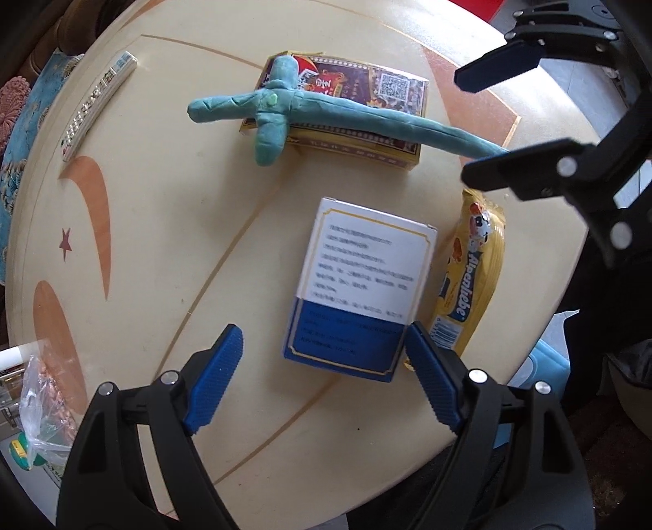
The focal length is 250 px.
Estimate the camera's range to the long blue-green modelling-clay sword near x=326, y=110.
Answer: Looks like 10.5 cm.
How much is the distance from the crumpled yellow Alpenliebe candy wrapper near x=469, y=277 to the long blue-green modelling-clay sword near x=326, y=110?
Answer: The distance is about 10.8 cm.
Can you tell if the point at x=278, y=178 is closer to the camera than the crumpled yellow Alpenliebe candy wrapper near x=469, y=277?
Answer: no
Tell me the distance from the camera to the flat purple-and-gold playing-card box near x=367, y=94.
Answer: Looks like 11.4 cm.
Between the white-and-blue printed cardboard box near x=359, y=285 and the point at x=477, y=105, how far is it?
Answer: I get 15.8 cm.
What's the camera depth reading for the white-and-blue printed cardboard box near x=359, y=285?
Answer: Roughly 12.0 cm.
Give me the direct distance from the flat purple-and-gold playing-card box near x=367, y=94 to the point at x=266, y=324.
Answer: ~14.6 cm
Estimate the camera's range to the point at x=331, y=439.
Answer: It's roughly 14.7 cm from the lens.
